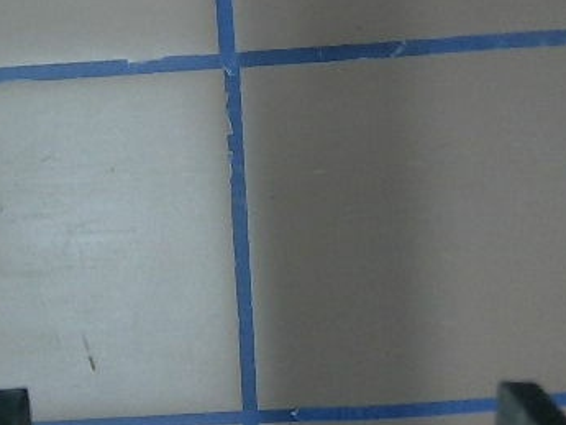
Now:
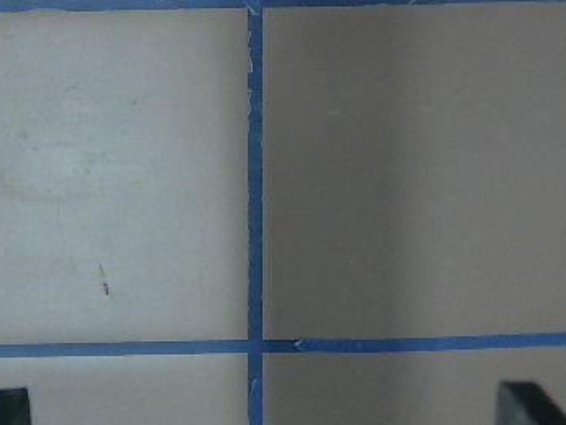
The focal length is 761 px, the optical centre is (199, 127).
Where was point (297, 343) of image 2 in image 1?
[294, 413]
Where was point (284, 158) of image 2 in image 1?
[270, 221]
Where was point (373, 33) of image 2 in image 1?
[356, 89]
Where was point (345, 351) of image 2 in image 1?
[346, 420]
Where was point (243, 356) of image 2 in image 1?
out of view
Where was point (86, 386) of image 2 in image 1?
out of view
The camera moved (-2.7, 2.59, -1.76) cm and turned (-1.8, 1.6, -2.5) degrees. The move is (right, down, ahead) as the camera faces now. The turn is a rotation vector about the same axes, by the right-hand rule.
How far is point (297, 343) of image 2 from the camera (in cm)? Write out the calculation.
Match in image 1: (294, 413)
Lens distortion: small
Without the rotation = (294, 413) rotated by (1.8, -1.6, 2.5) degrees = (260, 389)
Shift in y = 389 - 343 = 46 px
Pixels from centre = 389 - 127 = 262 px
Depth = (focal length * move down - pixels from centre * move ahead) / shift = (761 * 2.59 - 262 * (-1.76)) / 46 = (1970.99 - (-461.12)) / 46 = 2432.11 / 46 = 52.9 cm
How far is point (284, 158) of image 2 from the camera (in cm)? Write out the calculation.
Match in image 1: (270, 221)
Lens distortion: small
Without the rotation = (270, 221) rotated by (1.8, -1.6, 2.5) degrees = (245, 199)
Shift in y = 199 - 158 = 41 px
Pixels from centre = 199 - 127 = 72 px
Depth = (focal length * move down - pixels from centre * move ahead) / shift = (761 * 2.59 - 72 * (-1.76)) / 41 = (1970.99 - (-126.72)) / 41 = 2097.71 / 41 = 51.2 cm
